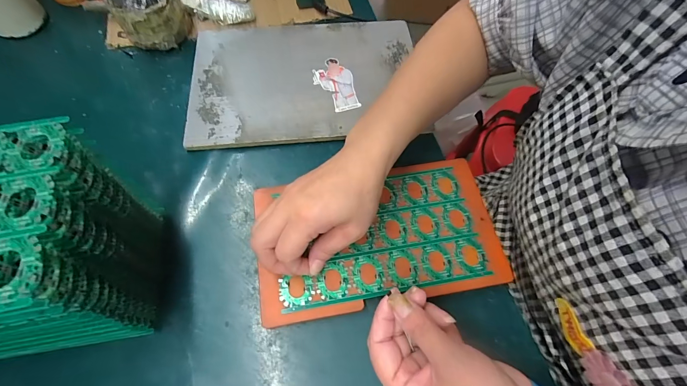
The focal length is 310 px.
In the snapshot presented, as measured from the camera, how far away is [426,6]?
56.68 inches

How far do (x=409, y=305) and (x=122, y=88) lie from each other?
0.429m

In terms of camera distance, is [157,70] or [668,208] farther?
[157,70]

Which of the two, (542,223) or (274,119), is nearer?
(542,223)

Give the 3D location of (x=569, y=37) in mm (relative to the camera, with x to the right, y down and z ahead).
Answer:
(167, -116, 232)

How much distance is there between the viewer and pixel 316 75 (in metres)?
0.412

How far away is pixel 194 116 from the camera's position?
1.242 feet

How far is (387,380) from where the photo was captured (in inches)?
8.47

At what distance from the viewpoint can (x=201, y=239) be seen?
0.323 m

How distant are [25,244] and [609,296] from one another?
1.059 ft

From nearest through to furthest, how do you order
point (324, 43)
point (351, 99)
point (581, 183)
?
point (581, 183) < point (351, 99) < point (324, 43)

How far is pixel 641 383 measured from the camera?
175 millimetres

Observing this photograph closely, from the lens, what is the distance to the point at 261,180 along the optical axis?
356 mm

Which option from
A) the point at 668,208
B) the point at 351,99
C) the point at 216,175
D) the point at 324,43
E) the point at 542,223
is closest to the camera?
the point at 668,208

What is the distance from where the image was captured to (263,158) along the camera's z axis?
0.370 m

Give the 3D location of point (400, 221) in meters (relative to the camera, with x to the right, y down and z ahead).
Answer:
(0.059, 0.029, 0.322)

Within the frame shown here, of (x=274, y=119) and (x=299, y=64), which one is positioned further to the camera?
(x=299, y=64)

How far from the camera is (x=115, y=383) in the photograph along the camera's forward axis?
26.8 centimetres

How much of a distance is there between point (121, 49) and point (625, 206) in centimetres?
56.1

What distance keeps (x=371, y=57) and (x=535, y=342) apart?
379 millimetres

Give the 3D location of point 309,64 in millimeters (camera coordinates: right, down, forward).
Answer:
(-46, -175, 423)

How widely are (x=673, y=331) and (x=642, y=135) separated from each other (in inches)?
3.84

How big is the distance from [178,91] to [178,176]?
127mm
